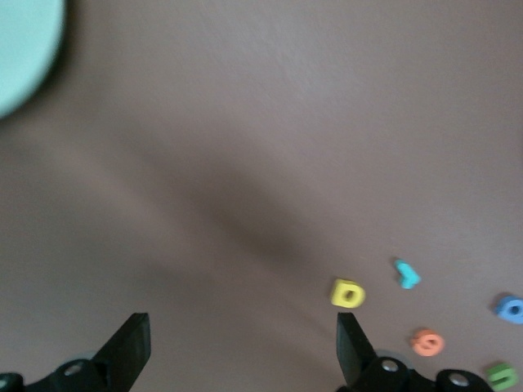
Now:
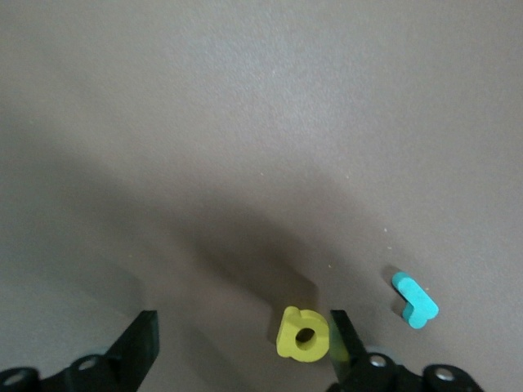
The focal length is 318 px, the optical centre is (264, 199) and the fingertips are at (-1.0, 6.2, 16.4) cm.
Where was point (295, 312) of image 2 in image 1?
[342, 281]
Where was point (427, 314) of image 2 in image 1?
[415, 281]
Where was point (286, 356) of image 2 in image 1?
[336, 304]
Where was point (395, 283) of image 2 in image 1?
[395, 266]
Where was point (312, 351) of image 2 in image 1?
[353, 302]
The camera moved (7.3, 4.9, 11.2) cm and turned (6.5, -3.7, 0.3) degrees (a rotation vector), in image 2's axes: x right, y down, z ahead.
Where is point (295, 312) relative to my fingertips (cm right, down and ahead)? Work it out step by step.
Match in image 1: (342, 281)
Lens distortion: small
With the camera's turn undone = (342, 281) rotated by (-6.5, 3.7, -0.3) degrees = (368, 322)
Shift in x = 368 - 295 = 73 px
Pixels from centre = 368 - 264 = 104 px
Depth = (focal length * move right - pixels from centre * move ahead) / shift = (318 * 7.3 - 104 * 11.2) / 73 = (2321.4 - 1164.8) / 73 = 1156.6 / 73 = 15.8 cm
Right of the camera = (x - centre x) * depth / focal length = (295 - 264) * 15.8 / 318 = 1.5 cm
Down from the camera = (y - centre y) * depth / focal length = (312 - 199) * 15.8 / 318 = 5.6 cm
Offset = (right, down, depth) - fingertips = (1.5, 5.6, 15.8) - (-1.0, 6.2, 16.4) = (2.5, -0.6, -0.6) cm
Between the fingers? maybe
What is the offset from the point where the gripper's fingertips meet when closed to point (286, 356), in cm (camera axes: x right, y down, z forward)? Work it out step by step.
Match in image 1: (336, 304)
Lens distortion: small
With the camera's turn undone = (336, 304) rotated by (-6.5, 3.7, -0.3) degrees = (363, 348)
Shift in x = 363 - 286 = 77 px
Pixels from centre = 363 - 264 = 99 px
Depth = (focal length * move right - pixels from centre * move ahead) / shift = (318 * 7.3 - 99 * 11.2) / 77 = (2321.4 - 1108.8) / 77 = 1212.6 / 77 = 15.7 cm
Right of the camera = (x - centre x) * depth / focal length = (286 - 264) * 15.7 / 318 = 1.1 cm
Down from the camera = (y - centre y) * depth / focal length = (356 - 199) * 15.7 / 318 = 7.8 cm
Offset = (right, down, depth) - fingertips = (1.1, 7.8, 15.7) - (-1.0, 6.2, 16.4) = (2.1, 1.6, -0.7) cm
Between the fingers? maybe
